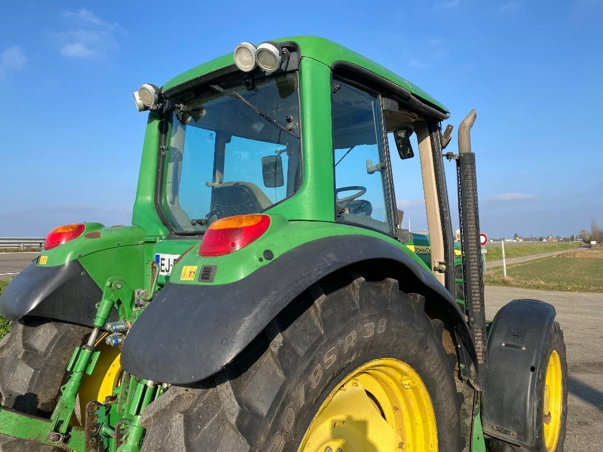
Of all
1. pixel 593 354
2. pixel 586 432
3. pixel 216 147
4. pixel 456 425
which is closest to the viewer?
pixel 456 425

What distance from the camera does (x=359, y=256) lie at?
5.67 ft

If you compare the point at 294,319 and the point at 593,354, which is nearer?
the point at 294,319

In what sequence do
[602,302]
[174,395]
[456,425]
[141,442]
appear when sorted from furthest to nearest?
[602,302] → [456,425] → [141,442] → [174,395]

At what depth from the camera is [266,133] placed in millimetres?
2299

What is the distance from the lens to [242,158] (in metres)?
2.49

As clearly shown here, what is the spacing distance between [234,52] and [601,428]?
14.2 feet

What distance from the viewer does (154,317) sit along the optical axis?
1.52 metres

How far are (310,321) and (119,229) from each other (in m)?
1.66

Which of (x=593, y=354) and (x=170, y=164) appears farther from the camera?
(x=593, y=354)

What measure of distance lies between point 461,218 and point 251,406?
2.11 m

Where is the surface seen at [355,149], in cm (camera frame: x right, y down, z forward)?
(31, -43, 249)

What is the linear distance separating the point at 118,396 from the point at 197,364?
1.24 metres

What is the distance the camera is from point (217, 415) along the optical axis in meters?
1.40

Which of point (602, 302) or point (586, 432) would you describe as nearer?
point (586, 432)

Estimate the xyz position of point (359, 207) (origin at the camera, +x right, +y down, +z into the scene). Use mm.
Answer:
(323, -105, 2424)

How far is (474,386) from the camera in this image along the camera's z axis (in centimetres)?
234

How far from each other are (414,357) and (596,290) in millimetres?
17729

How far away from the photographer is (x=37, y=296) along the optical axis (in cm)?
242

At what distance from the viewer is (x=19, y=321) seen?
8.43 feet

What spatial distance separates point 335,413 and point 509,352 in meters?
1.45

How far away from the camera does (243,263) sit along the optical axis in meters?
1.51

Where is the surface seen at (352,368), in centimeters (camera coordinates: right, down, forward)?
(20, 57, 175)
